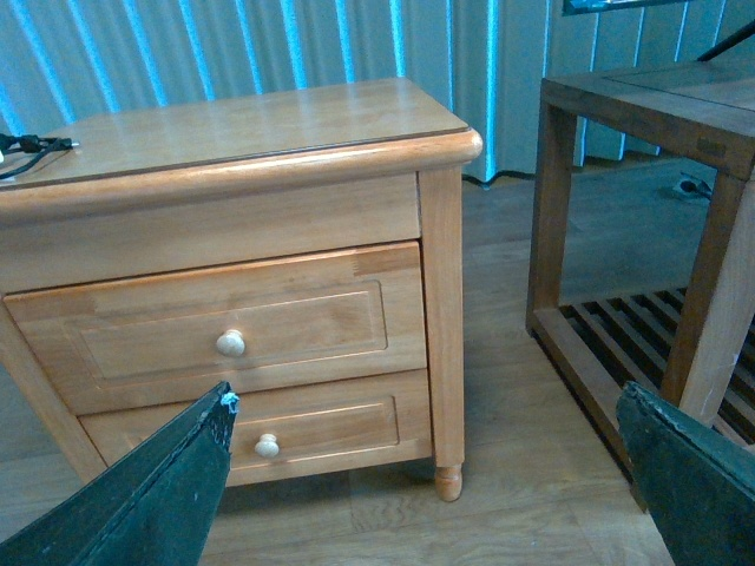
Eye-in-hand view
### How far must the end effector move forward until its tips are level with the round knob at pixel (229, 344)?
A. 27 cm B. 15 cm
A

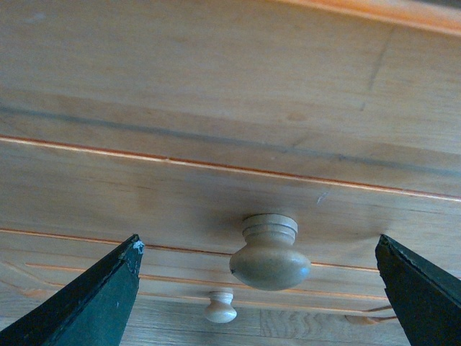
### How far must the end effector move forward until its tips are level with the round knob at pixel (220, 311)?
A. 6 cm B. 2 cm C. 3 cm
A

